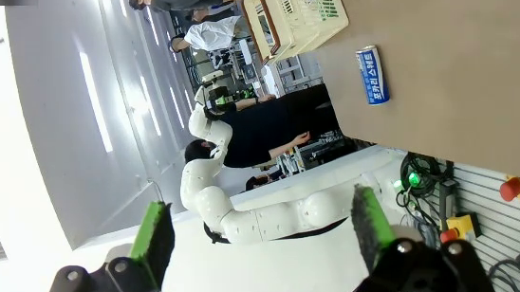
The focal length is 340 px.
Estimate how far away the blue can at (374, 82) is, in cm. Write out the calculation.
Physical size ≈ 13.6 cm
Endpoints: (365, 47), (380, 103)
Size in pixels = √((380 − 365)² + (103 − 47)²) = 58 px
Distance from the camera = focal length × physical size ÷ size in pixels = 340 × 13.6 ÷ 58 = 79.7 cm
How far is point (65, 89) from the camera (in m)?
2.54
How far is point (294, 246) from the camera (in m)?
1.99
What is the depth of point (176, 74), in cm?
593.0
